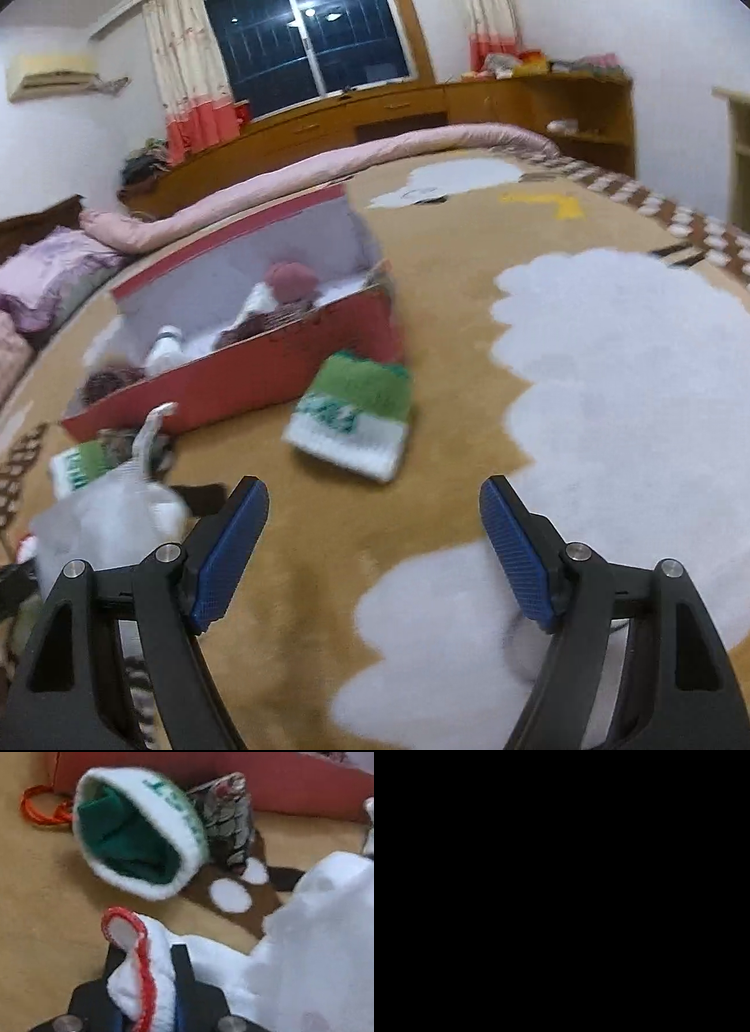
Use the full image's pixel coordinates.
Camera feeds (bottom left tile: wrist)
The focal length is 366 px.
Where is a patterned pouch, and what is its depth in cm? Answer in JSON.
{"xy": [227, 817], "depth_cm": 16.7}
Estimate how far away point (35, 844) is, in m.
0.154
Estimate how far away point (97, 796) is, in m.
0.143
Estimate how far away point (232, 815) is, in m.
0.166
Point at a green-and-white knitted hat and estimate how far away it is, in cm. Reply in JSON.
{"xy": [140, 835], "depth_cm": 14.4}
